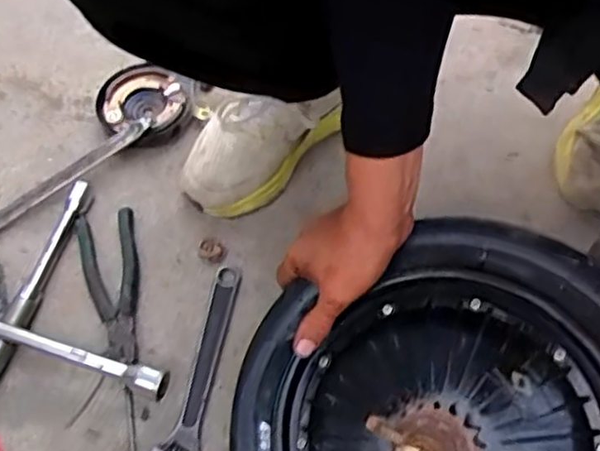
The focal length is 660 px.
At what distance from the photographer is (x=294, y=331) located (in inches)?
21.57

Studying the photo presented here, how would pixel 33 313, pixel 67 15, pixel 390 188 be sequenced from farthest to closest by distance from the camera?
pixel 67 15 > pixel 33 313 > pixel 390 188

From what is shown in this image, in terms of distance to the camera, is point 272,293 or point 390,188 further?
point 272,293

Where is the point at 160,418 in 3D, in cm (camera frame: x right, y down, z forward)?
(-13.1, 18.0, 60.5)

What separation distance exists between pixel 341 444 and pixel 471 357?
12.0 centimetres

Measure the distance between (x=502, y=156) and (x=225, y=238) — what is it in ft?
1.086

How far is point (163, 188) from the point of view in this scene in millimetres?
726

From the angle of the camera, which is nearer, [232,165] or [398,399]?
[398,399]

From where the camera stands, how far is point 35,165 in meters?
0.726

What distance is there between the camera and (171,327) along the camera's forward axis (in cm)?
64.6

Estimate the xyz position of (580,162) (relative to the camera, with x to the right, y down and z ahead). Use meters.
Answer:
(0.296, -0.066, 0.715)

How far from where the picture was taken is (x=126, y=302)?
0.646m

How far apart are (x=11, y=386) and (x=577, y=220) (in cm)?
60.3

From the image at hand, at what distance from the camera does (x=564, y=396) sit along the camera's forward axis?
0.469 metres

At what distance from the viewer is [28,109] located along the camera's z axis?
2.498 ft

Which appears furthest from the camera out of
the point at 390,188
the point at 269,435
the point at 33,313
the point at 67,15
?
the point at 67,15

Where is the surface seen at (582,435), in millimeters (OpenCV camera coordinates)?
(195, 146, 463)

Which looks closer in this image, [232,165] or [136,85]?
[232,165]

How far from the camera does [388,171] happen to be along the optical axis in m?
0.471

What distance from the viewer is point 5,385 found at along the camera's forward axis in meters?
0.608

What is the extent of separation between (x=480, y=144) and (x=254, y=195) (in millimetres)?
270

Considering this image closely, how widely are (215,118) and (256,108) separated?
0.050 m

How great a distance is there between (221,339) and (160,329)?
61 mm
